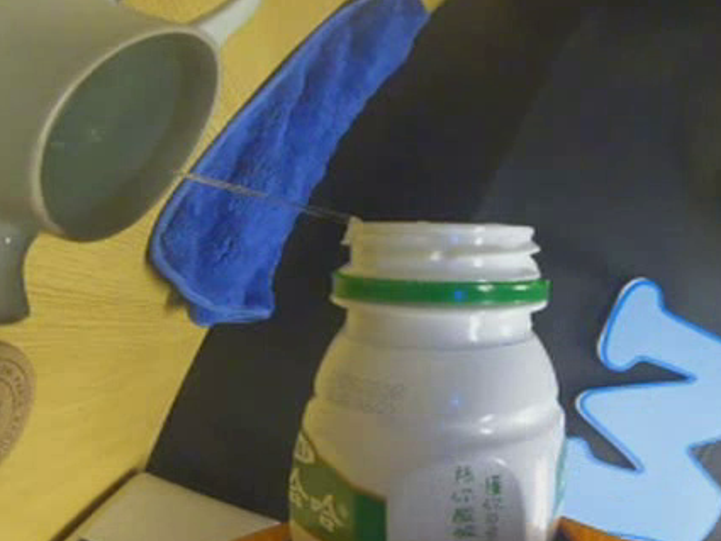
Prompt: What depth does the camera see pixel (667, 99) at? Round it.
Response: 51 centimeters

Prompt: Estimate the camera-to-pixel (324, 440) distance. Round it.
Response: 10 centimeters

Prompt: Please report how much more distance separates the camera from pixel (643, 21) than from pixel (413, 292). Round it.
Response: 43 centimeters

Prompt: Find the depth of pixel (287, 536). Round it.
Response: 12 centimeters

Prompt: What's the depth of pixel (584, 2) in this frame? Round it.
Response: 54 centimeters

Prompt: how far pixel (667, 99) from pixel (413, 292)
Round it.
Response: 62 centimeters

